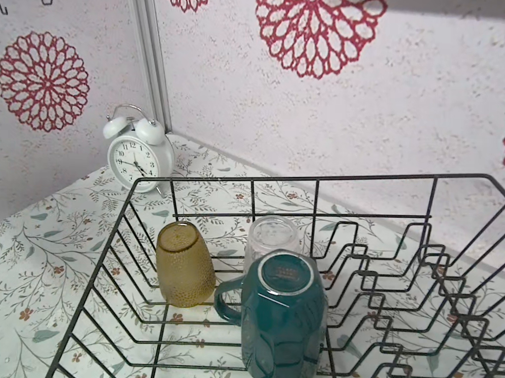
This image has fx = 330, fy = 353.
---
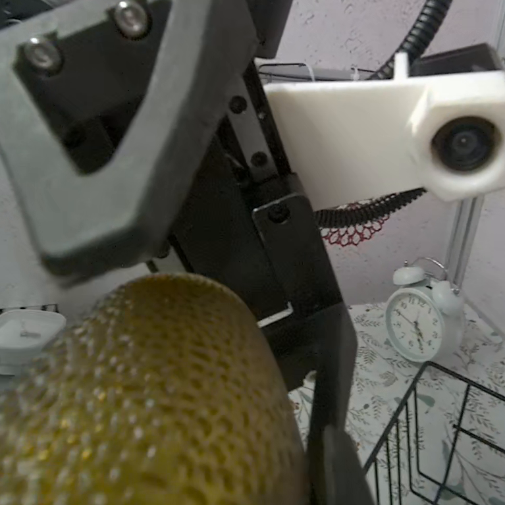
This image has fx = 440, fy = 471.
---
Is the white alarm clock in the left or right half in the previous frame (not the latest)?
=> left
